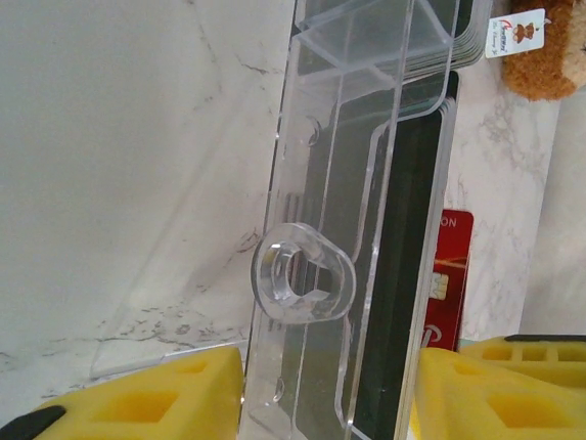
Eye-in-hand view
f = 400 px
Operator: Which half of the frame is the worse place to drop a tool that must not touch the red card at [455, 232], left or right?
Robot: right
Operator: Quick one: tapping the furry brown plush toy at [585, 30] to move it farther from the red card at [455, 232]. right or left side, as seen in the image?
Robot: left
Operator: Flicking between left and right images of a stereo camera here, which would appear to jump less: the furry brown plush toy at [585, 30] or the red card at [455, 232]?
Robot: the furry brown plush toy
